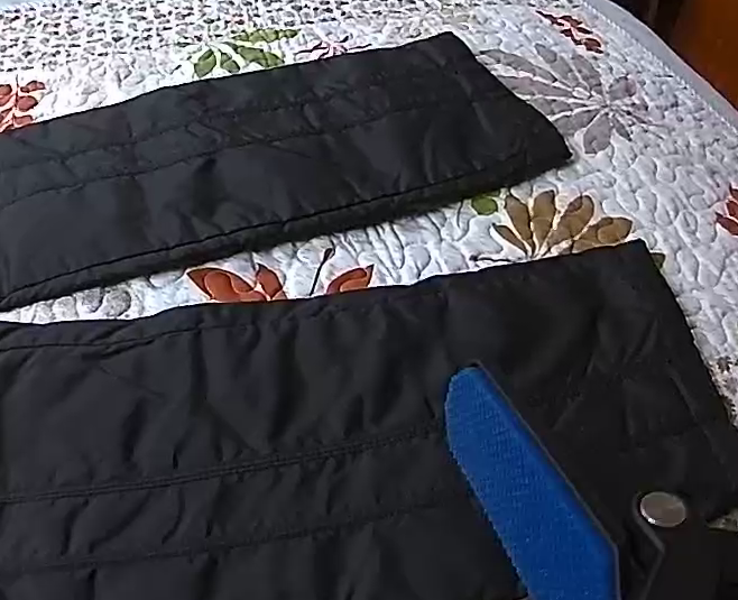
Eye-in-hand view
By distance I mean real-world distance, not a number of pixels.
> How far from the spot at (118, 196) is the spot at (301, 16)?
34.7cm
> How far from the camera would you say the spot at (691, 302) is?
The camera is 46.7cm from the spot at (691, 302).
> Which is the more distant of the spot at (48, 508) and the spot at (362, 360)?
It would be the spot at (362, 360).
> Which one is closer to the lens, the spot at (619, 125) or the spot at (301, 16), in this image?
The spot at (619, 125) is closer.
> Tell me the distance from the viewpoint to the spot at (377, 224).
That's 49.5cm.
> How far into the scene is the spot at (118, 196), counting from the camera?
46.9cm from the camera.
> Any idea how far the spot at (691, 302) is from the spot at (48, 508)?
Roughly 43.3cm in a straight line.
